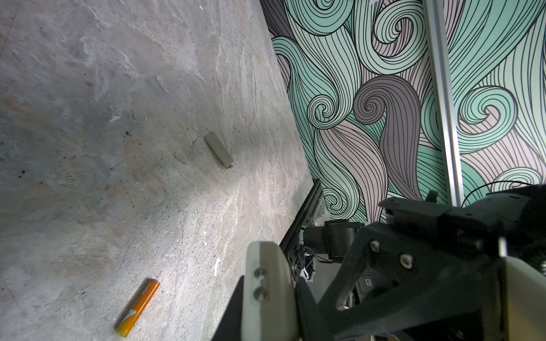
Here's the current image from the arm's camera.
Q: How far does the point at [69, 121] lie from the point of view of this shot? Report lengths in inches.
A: 6.5 in
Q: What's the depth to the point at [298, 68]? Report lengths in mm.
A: 668 mm
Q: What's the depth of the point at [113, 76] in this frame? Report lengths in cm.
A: 20.1 cm
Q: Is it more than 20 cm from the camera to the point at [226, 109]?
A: Yes
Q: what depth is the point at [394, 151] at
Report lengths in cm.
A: 63.2 cm
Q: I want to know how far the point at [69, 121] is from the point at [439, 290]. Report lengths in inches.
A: 11.1 in
